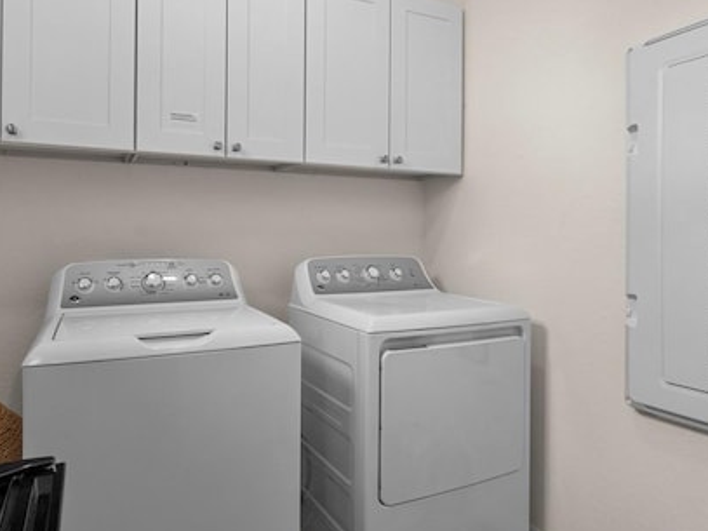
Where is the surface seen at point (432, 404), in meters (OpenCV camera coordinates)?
(0.26, 0.46, 1.71)

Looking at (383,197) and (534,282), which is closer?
(534,282)

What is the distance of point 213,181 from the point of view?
7.10 ft

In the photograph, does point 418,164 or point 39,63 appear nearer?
point 39,63

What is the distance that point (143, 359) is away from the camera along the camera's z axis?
1323mm

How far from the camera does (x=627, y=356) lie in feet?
5.54

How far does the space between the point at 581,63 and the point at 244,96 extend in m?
1.27

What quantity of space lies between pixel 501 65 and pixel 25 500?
2.16 m

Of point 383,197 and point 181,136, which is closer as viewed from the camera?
point 181,136

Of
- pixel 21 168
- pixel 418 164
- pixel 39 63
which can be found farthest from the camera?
pixel 418 164

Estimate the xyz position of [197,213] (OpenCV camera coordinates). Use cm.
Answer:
(-68, -23, 214)

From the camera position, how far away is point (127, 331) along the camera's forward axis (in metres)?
1.42

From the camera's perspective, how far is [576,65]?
1814 millimetres

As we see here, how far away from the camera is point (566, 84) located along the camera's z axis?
6.10 ft

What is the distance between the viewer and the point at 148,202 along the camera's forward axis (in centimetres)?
204

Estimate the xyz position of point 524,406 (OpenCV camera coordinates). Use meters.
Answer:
(0.63, 0.52, 1.91)

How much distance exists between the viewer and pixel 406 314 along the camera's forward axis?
67.0 inches

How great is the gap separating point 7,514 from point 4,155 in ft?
5.20

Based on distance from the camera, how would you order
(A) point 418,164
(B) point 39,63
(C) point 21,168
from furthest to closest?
(A) point 418,164 → (C) point 21,168 → (B) point 39,63

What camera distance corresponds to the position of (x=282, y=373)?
1.49 metres

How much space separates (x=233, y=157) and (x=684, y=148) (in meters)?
1.49

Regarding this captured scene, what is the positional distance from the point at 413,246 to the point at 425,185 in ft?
1.10

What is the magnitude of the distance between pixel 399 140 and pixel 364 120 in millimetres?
189
